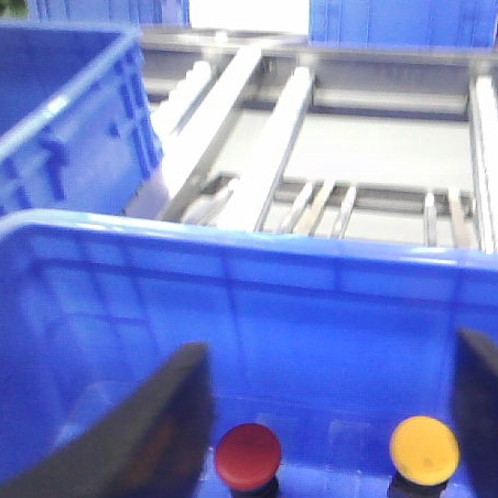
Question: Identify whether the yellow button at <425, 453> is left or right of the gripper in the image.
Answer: right

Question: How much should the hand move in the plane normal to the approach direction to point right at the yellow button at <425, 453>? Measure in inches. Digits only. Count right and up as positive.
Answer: (2.2, -6.1)

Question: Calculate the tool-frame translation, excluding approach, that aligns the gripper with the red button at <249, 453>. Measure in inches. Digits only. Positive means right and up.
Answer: (-1.8, -6.3)

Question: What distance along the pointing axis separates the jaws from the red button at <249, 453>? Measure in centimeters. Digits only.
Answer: 15.0

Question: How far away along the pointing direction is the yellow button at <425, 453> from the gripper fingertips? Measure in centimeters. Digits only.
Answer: 14.5

